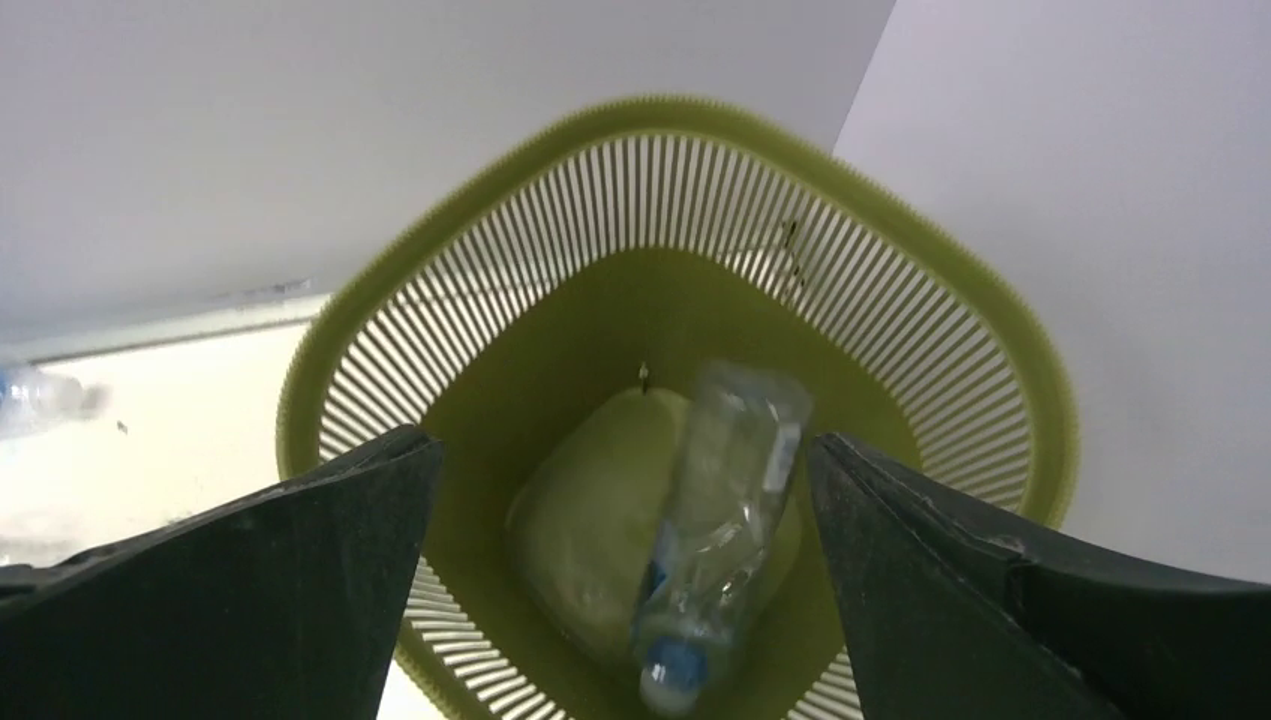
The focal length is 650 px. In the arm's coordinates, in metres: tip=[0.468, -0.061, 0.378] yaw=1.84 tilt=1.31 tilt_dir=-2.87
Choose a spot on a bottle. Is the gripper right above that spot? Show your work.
Bottle: at (753, 405)
Where the gripper would land: (623, 586)
Gap right in the picture ≈ 0.082 m
Gap up in the picture ≈ 0.100 m
Picture right, in the arm's axes = (cos(yaw), sin(yaw)) = (cos(1.84), sin(1.84)) = (-0.266, 0.964)
Picture up, in the arm's axes = (-sin(yaw), cos(yaw)) = (-0.964, -0.266)
Move = gap right × picture right + gap up × picture up = 0.082 × (-0.266, 0.964) + 0.100 × (-0.964, -0.266) = (-0.118, 0.052) m
Goal = tip + move = (0.468, -0.061) + (-0.118, 0.052) = (0.350, -0.009) m
Distance to move = √((-0.118)² + 0.052²) = 0.129 m
Lined up (within 0.02 m)? 0.129 ≥ 0.02, so no
